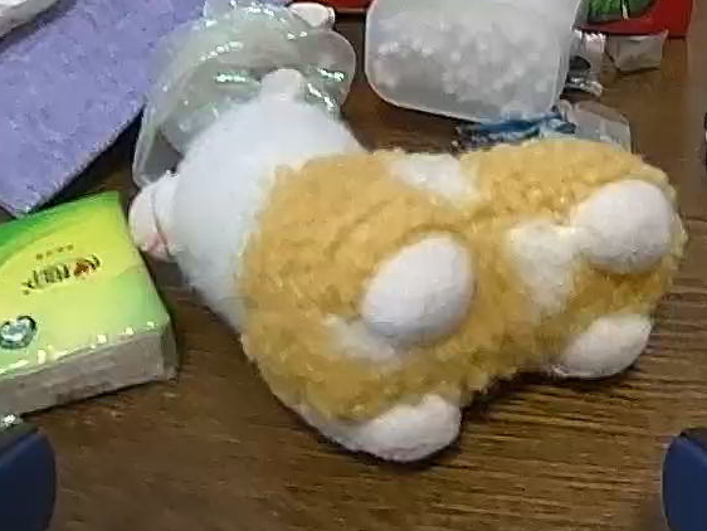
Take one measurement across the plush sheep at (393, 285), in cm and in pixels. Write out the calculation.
True size ~ 6.6 cm
Edges: (356, 450), (424, 153)
Apparent size = sqrt((424 - 356)**2 + (450 - 153)**2) = 305 px
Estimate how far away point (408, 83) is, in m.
0.30
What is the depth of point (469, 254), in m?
0.19
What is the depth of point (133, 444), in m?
0.22
